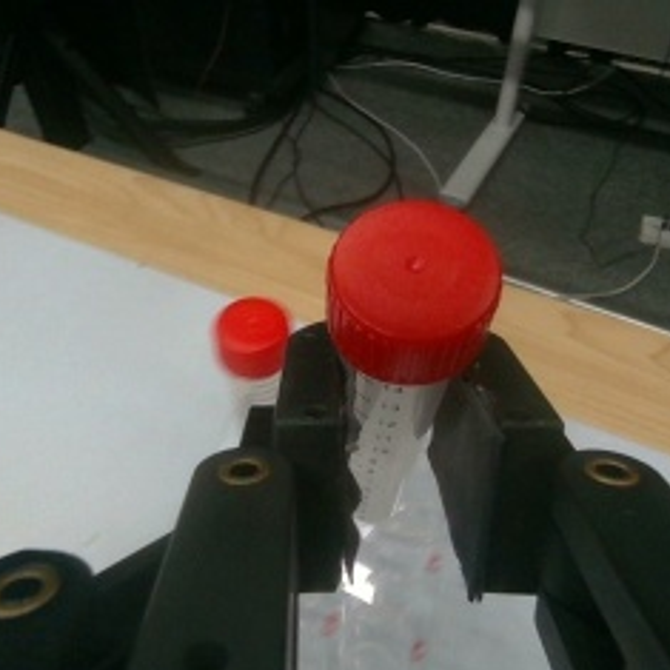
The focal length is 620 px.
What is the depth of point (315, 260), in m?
0.395
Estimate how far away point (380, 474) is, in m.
0.095
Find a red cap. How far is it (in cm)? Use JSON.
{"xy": [252, 320], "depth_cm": 16.2}
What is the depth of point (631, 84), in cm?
175.5
